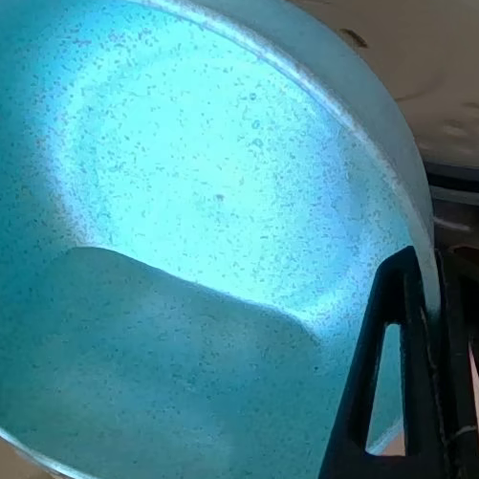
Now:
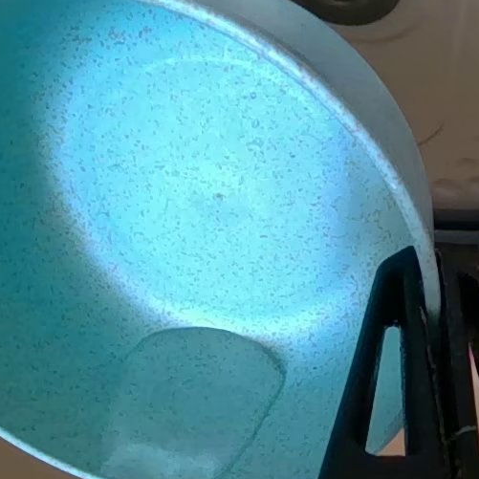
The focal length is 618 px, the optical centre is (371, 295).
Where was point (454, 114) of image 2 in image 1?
[449, 77]
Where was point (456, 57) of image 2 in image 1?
[463, 23]
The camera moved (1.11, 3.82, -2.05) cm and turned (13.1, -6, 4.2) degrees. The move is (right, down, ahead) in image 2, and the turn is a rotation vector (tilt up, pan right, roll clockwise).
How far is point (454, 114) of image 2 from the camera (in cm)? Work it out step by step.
In image 1: (449, 77)
Lens distortion: small
Without the rotation = (449, 77) rotated by (-13.1, 6, -4.2) degrees = (499, 217)
Shift in y = 217 − 114 = 103 px
Pixels from centre = 217 − 295 = -78 px
Depth = (focal length × move down − pixels from centre × move ahead) / shift = (618 × 3.82 − (-78) × (-2.05)) / 103 = (2360.76 − 159.9) / 103 = 2200.86 / 103 = 21.4 cm
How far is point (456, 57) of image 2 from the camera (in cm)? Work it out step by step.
In image 1: (463, 23)
Lens distortion: small
Without the rotation = (463, 23) rotated by (-13.1, 6, -4.2) degrees = (507, 167)
Shift in y = 167 − 57 = 110 px
Pixels from centre = 167 − 295 = -128 px
Depth = (focal length × move down − pixels from centre × move ahead) / shift = (618 × 3.82 − (-128) × (-2.05)) / 110 = (2360.76 − 262.4) / 110 = 2098.36 / 110 = 19.1 cm
